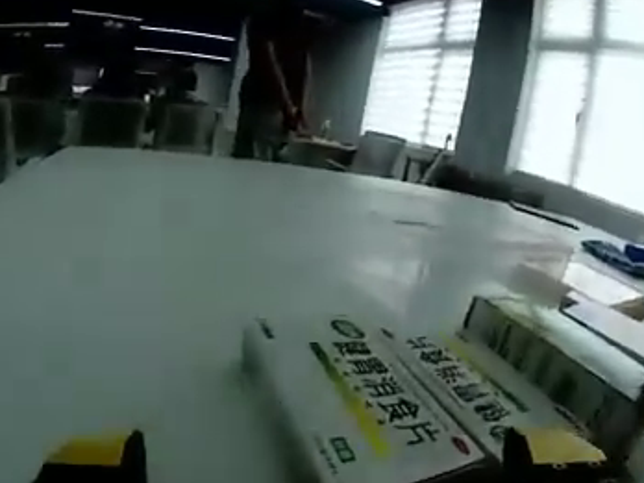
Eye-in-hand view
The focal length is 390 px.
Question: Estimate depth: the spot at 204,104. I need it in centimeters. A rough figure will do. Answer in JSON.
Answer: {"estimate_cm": 299}

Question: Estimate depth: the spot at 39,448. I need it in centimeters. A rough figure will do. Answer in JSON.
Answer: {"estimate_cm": 11}

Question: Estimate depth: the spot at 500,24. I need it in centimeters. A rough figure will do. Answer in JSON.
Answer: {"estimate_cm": 267}

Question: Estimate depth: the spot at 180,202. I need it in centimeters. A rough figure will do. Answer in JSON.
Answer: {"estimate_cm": 51}

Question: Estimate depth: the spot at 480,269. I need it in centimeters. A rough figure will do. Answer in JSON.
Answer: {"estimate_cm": 47}

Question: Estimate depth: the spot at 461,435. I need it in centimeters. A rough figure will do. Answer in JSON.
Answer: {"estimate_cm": 13}

